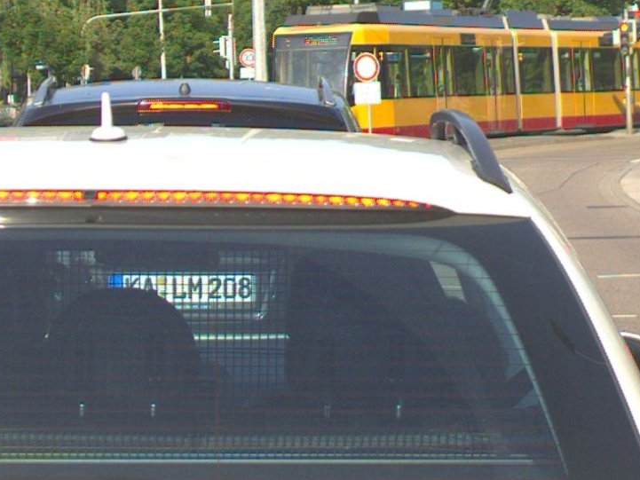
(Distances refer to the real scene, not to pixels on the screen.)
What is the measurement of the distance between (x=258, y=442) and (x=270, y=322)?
0.46 ft

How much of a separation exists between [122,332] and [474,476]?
0.44 meters

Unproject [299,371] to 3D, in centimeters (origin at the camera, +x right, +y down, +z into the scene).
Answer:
(-2, 16, 364)

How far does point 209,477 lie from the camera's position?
137 inches

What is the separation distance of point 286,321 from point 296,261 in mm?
224

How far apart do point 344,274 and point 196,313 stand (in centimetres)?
19

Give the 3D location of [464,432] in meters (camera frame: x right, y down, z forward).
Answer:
(0.18, 0.23, 3.72)

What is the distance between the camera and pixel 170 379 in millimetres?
3300

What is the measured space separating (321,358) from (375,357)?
0.41 ft

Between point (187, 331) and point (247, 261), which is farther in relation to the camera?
point (247, 261)

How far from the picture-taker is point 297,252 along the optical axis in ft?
12.1

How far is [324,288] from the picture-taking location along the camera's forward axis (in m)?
3.65

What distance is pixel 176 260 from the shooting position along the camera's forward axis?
3607 millimetres

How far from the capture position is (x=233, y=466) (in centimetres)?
347

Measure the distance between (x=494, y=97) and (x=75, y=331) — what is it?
73639 millimetres

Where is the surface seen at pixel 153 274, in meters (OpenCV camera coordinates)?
(-0.20, 0.04, 3.62)

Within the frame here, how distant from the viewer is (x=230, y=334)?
356 cm

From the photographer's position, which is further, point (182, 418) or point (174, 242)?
point (174, 242)

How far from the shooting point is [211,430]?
3.43m

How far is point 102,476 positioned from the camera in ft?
11.0

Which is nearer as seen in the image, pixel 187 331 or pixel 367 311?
pixel 187 331
